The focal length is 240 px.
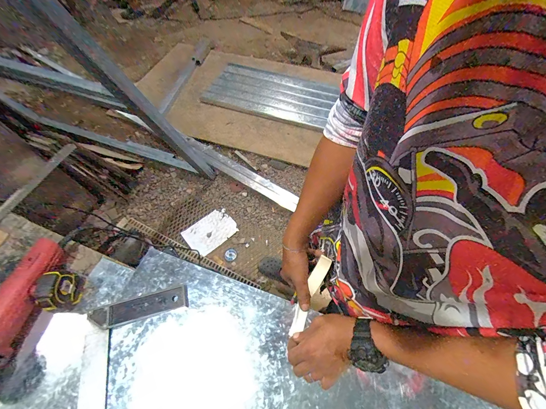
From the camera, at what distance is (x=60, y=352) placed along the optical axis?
0.449m

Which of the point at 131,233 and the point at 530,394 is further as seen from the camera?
the point at 131,233

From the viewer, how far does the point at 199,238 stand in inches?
56.14

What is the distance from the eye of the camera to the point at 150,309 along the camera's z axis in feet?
1.602

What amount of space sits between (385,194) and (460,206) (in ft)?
0.283

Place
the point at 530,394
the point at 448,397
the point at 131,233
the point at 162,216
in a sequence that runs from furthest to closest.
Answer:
the point at 162,216
the point at 131,233
the point at 448,397
the point at 530,394

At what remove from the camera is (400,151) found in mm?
239

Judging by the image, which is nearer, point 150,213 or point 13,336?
point 13,336

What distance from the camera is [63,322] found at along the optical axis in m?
0.468

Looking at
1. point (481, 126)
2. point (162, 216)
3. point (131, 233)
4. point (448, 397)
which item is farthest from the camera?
point (162, 216)

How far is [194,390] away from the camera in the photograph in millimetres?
426

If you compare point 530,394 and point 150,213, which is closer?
point 530,394

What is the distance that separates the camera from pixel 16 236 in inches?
23.07

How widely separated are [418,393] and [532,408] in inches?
9.54

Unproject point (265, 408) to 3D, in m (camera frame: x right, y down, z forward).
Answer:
(-0.013, 0.348, 0.414)

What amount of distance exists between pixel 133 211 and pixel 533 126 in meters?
1.743

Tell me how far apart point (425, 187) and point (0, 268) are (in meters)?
0.815

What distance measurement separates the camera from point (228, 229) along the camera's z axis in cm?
148.4

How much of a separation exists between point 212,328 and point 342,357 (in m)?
0.246

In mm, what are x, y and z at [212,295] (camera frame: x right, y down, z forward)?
(-126, 189, 504)

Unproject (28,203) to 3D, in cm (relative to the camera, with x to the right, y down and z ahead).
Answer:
(-112.8, -0.6, 112.4)

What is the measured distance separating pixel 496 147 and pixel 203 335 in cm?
51.0

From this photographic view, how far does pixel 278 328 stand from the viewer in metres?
0.472
